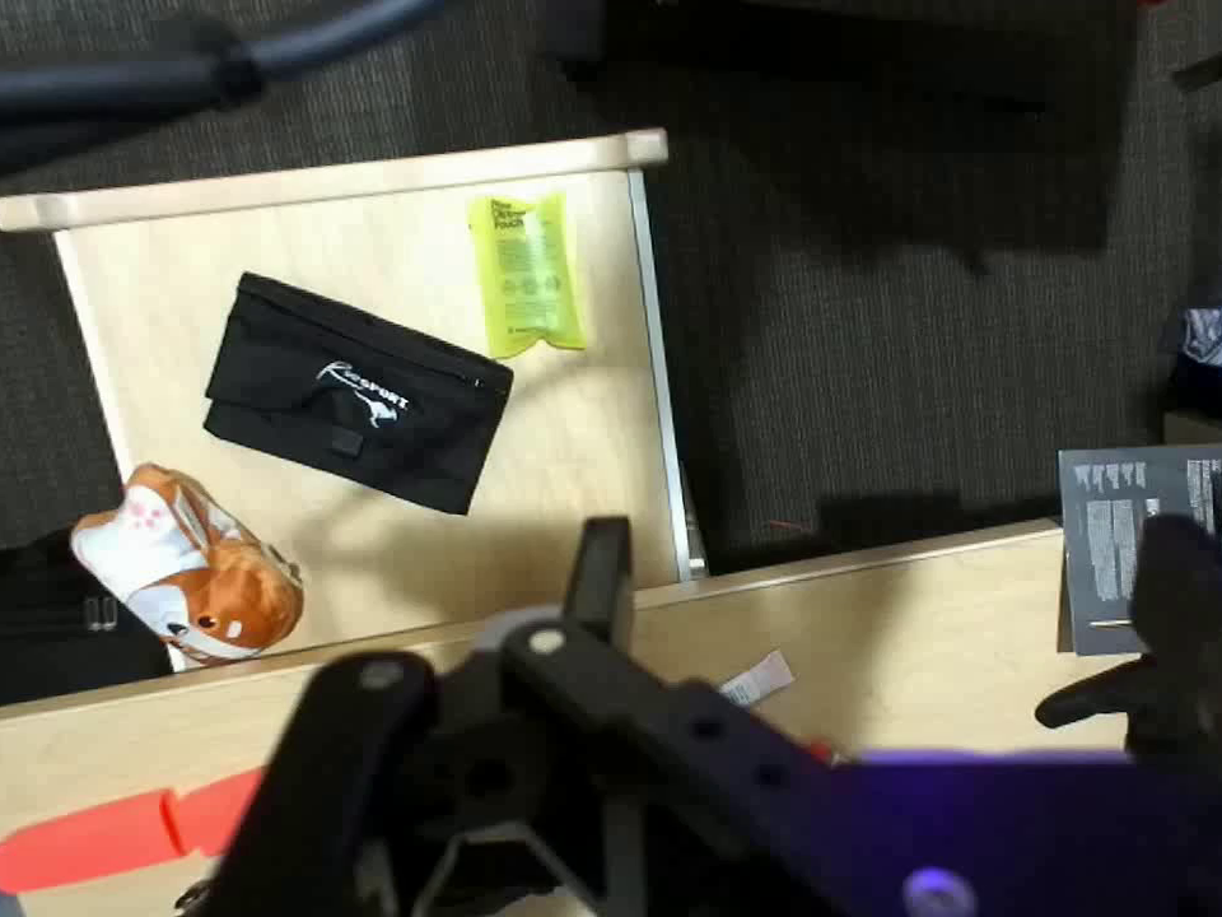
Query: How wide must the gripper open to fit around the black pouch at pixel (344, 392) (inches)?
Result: approx. 4.0 in
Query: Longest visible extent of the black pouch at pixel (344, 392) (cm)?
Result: approx. 16.6 cm
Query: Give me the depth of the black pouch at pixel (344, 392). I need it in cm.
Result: approx. 57.1 cm
